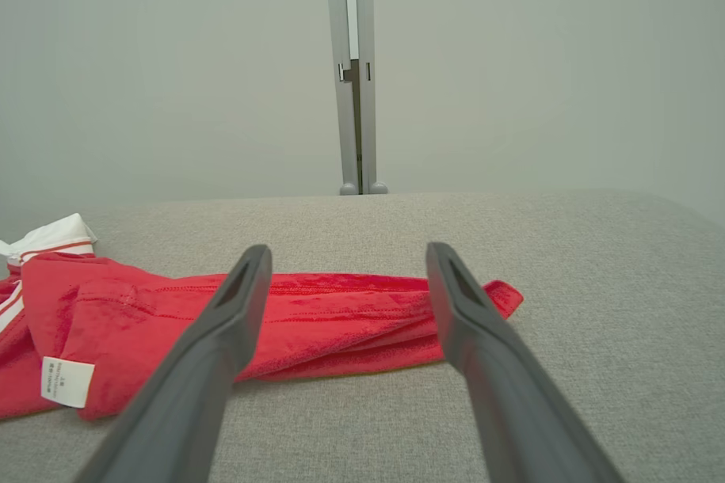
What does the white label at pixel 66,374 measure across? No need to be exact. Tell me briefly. That'd be about 3 centimetres.
